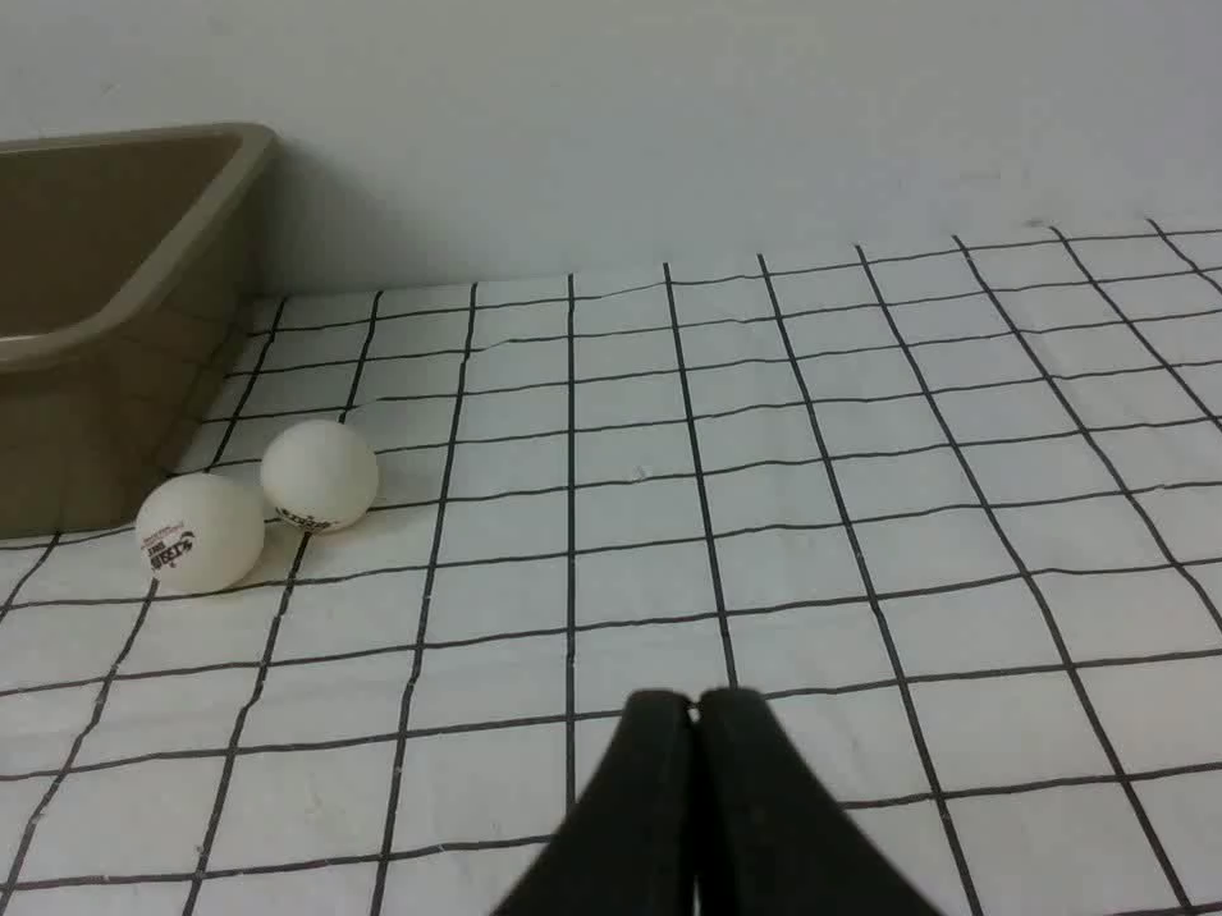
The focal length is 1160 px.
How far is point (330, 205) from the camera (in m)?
0.566
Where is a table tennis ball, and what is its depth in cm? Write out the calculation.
Pixel: (321, 472)
Edge pixels: (261, 475), (378, 475)
Span in pixels = 378 - 261 = 117 px
Real span ≈ 3.9 cm
Distance = focal length * real span / span in pixels = 1160 * 3.9 / 117 = 38.7 cm
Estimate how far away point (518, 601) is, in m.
0.378
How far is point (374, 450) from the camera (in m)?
0.464
